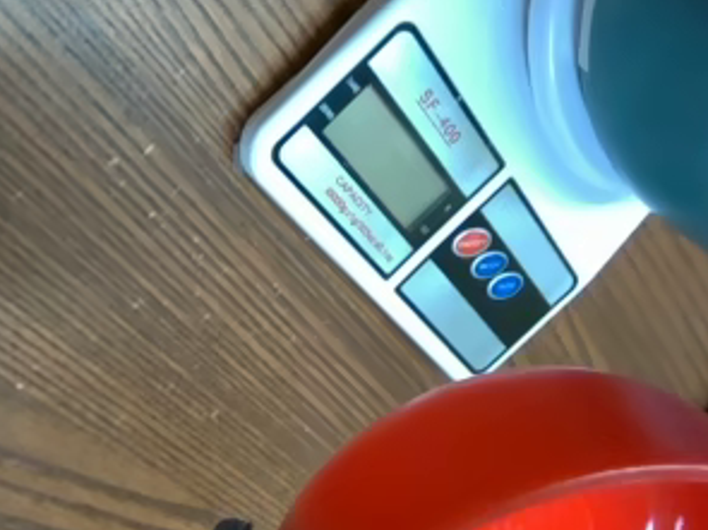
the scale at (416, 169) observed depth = 0.250 m
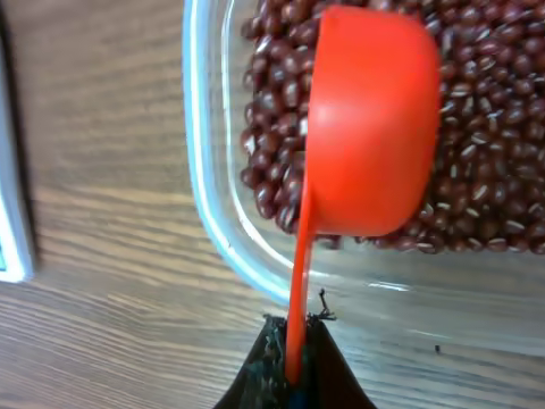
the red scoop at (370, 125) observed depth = 0.081 m
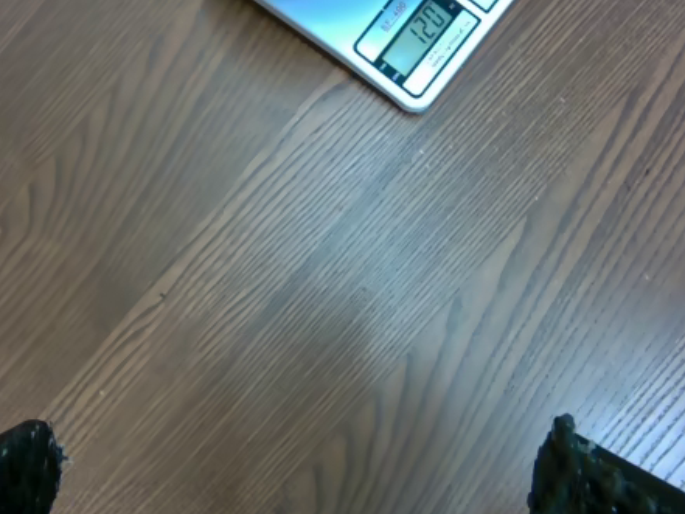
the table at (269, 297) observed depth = 0.339 m
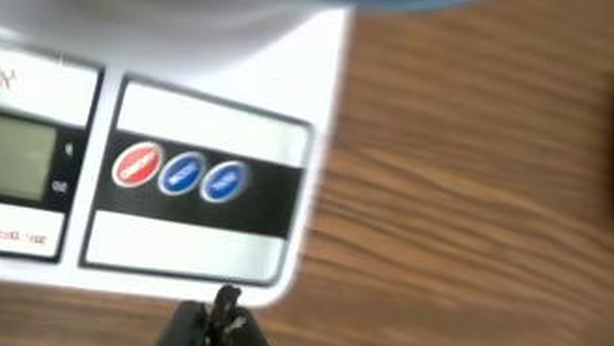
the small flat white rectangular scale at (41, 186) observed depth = 0.157 m
